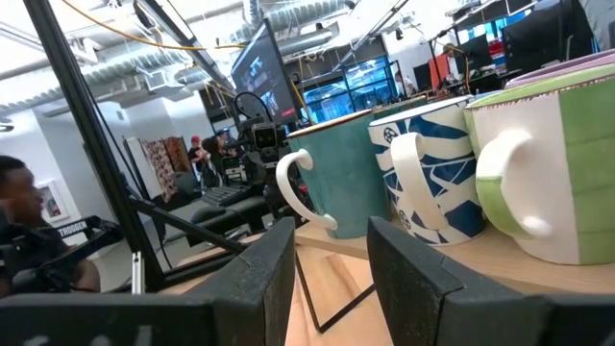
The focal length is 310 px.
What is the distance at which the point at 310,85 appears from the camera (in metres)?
5.54

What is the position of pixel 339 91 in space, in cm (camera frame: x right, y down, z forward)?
(61.7, -150.3, 561.2)

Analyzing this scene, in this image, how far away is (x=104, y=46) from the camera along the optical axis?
12.712ft

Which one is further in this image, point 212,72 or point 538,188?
point 212,72

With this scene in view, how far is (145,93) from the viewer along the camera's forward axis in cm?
483.3

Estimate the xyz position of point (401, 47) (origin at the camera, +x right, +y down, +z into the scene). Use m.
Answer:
(1.699, -2.266, 5.506)

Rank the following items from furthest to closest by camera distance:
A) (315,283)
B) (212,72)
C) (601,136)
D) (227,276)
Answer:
(212,72)
(315,283)
(601,136)
(227,276)

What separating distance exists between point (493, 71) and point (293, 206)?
4.49 metres

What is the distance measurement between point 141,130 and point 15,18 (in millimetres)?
1996

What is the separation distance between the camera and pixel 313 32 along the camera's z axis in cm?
517.1

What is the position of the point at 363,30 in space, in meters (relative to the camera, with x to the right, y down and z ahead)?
(0.997, -2.478, 5.306)

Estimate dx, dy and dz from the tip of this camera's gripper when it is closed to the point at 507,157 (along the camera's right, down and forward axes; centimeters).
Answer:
(8.8, -2.7, 4.1)

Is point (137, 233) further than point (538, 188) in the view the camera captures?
Yes

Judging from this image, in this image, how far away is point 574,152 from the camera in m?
0.15

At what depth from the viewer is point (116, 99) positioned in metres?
4.72

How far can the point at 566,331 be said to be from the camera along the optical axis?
3.6 cm

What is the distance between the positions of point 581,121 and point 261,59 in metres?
1.18

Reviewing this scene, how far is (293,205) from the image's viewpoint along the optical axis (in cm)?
29.4

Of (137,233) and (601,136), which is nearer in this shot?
(601,136)

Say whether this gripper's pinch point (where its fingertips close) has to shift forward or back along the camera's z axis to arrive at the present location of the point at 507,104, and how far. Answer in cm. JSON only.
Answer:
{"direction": "forward", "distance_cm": 5.5}

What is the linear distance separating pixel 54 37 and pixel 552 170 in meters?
0.85

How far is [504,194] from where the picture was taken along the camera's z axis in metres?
0.15

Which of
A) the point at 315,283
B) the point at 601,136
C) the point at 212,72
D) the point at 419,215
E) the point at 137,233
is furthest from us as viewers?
the point at 212,72

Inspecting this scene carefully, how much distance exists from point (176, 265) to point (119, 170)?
302 millimetres

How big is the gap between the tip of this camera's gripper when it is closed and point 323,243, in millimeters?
241

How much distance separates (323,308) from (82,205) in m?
5.25

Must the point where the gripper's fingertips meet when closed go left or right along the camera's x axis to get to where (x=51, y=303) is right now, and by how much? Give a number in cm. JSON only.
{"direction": "left", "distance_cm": 3.9}
